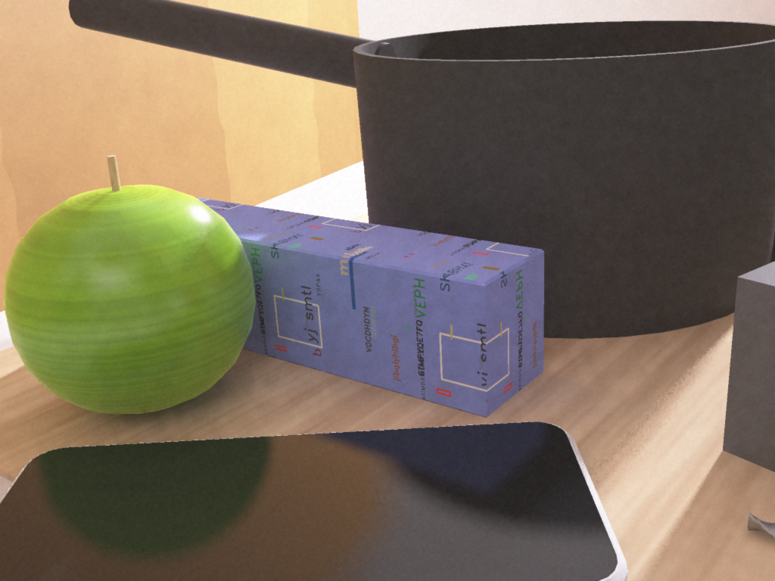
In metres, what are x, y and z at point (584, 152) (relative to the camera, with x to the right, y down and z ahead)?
(0.063, -0.044, 0.282)

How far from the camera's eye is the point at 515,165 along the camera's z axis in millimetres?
290

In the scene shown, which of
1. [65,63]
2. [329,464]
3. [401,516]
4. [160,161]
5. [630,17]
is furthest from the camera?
[630,17]

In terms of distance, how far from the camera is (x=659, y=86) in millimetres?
276

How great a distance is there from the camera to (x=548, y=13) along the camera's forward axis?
12.608 ft

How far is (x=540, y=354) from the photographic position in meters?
0.278

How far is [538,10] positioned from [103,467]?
12.745 feet

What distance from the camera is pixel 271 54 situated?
0.400 m

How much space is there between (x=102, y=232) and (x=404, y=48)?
8.13 inches

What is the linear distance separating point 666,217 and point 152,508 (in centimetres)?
18.6

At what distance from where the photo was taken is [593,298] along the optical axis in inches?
11.84

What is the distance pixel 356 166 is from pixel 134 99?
0.204 metres

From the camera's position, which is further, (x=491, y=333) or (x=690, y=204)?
(x=690, y=204)

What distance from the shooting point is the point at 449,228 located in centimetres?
31.1

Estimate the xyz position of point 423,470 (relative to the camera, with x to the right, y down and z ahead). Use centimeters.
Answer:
(0.9, 4.4, 21.7)

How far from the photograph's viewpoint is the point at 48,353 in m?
0.240

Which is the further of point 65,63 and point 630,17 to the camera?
point 630,17
